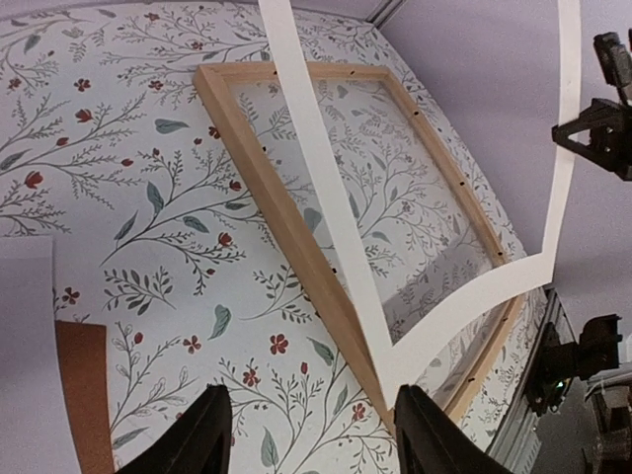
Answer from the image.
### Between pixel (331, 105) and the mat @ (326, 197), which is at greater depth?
pixel (331, 105)

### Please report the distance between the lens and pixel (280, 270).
281 mm

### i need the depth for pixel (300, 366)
254 mm

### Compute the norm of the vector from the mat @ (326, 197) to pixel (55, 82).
272 mm

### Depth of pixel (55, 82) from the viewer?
226 mm

